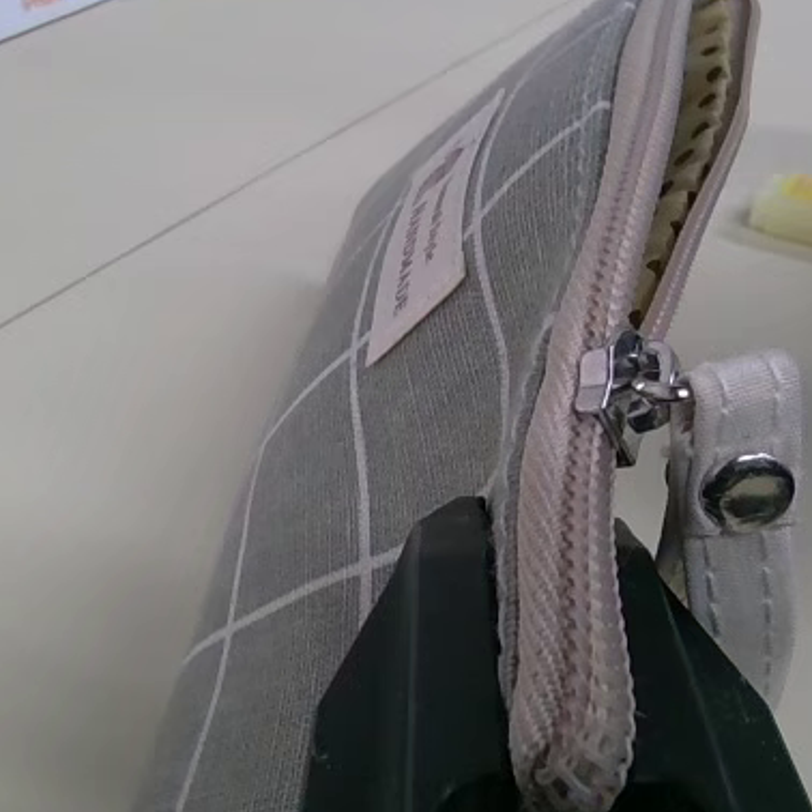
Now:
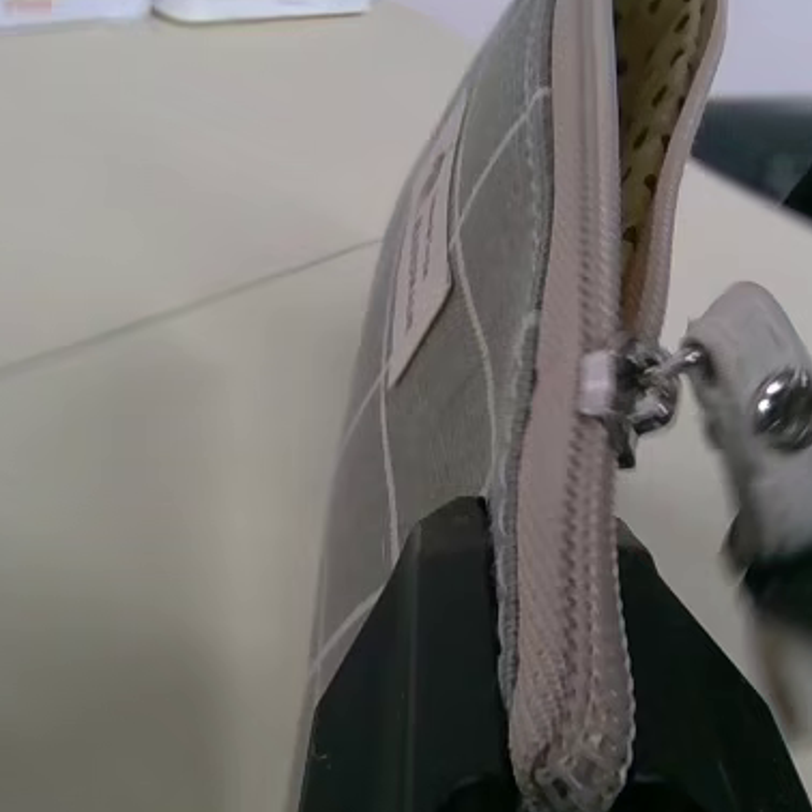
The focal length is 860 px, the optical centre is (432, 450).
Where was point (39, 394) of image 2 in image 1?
[124, 289]
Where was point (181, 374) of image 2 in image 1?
[243, 246]
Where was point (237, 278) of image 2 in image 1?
[276, 161]
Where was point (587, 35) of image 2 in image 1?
moved
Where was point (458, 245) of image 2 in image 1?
moved
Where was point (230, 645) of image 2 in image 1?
hidden
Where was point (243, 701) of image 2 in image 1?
hidden
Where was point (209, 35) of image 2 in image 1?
out of view
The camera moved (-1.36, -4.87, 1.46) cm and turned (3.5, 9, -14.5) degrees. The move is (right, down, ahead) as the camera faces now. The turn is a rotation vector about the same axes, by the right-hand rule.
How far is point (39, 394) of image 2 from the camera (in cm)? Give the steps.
Same point in image 1: (124, 289)
Lens distortion: small
Corrected for the turn = (124, 289) rotated by (-3.5, -9, 14.5) degrees = (16, 240)
Disparity in y = 240 - 394 = -154 px
Pixels from centre = 240 - 450 = -210 px
Depth = (focal length * move down - pixels from centre * move ahead) / disparity = (860 * (-4.87) - (-210) * 1.46) / (-154) = (-4188.2 - (-306.6)) / (-154) = -3881.6 / (-154) = 25.2 cm
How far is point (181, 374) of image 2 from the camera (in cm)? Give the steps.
Same point in image 1: (243, 246)
Lens distortion: small
Corrected for the turn = (243, 246) rotated by (-3.5, -9, 14.5) degrees = (154, 234)
Disparity in y = 234 - 374 = -140 px
Pixels from centre = 234 - 450 = -216 px
Depth = (focal length * move down - pixels from centre * move ahead) / disparity = (860 * (-4.87) - (-216) * 1.46) / (-140) = (-4188.2 - (-315.36)) / (-140) = -3872.84 / (-140) = 27.7 cm
